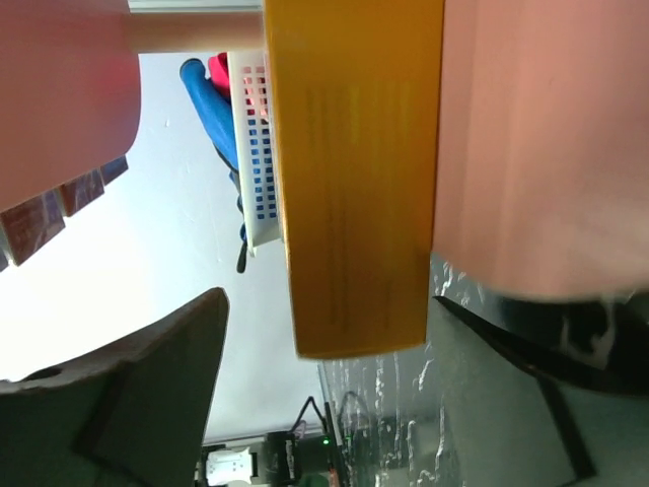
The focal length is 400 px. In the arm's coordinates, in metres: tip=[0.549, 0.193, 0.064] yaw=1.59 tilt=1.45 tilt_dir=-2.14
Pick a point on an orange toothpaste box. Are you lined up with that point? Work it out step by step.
Orange toothpaste box: pixel (355, 203)
Going straight down, the gripper lands at: (463, 290)
Gap right in the picture ≈ 0.035 m (as if seen from straight overhead; perspective puts the point's pixel left of the landing spot)
Gap up in the picture ≈ 0.042 m
Picture right, in the arm's axes = (cos(yaw), sin(yaw)) = (cos(1.59), sin(1.59)) = (-0.019, 1.000)
Picture up, in the arm's axes = (-sin(yaw), cos(yaw)) = (-1.000, -0.019)
Move = gap right × picture right + gap up × picture up = 0.035 × (-0.019, 1.000) + 0.042 × (-1.000, -0.019) = (-0.043, 0.034) m
New position = tip + move = (0.549, 0.193) + (-0.043, 0.034) = (0.506, 0.227) m
Length of the move = √((-0.043)² + 0.034²) = 0.055 m
Lined up (within 0.02 m)? 0.055 ≥ 0.02, so no
